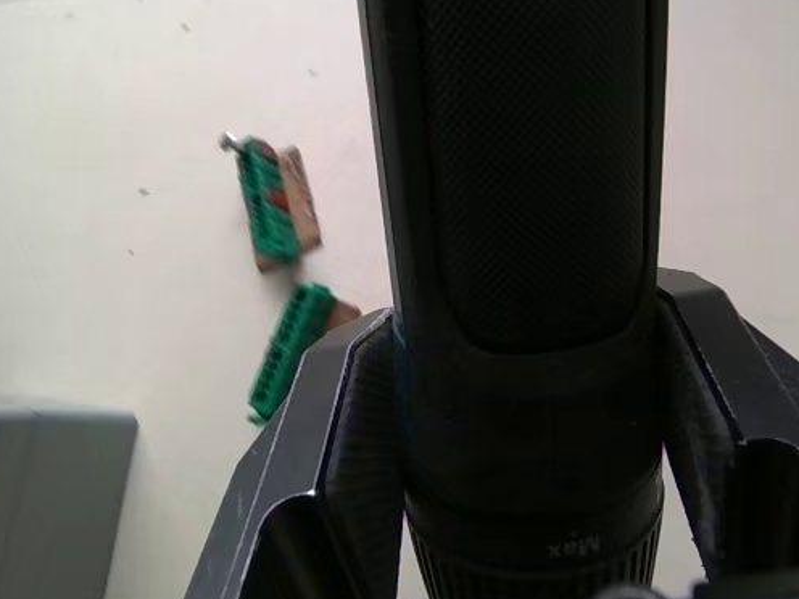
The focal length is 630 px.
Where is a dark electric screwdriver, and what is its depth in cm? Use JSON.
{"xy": [513, 2], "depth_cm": 5.8}
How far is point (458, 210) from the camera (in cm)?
6.5
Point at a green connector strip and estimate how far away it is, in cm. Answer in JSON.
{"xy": [302, 324], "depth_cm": 19.7}
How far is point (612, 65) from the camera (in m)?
0.063
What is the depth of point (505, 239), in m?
0.066
